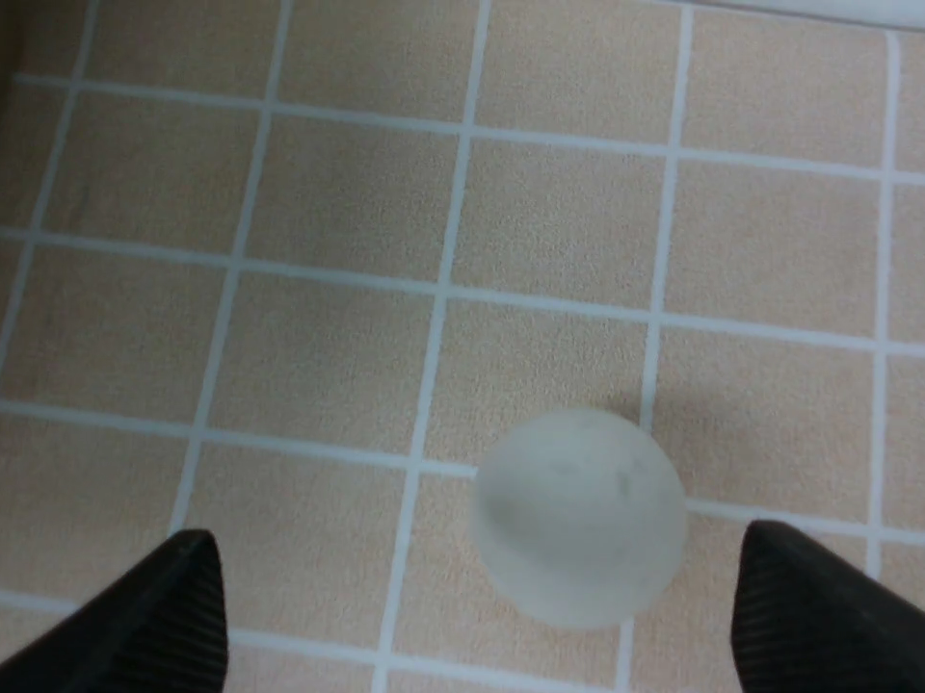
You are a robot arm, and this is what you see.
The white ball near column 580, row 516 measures 0.039 m across.
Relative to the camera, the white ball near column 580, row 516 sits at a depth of 0.147 m.
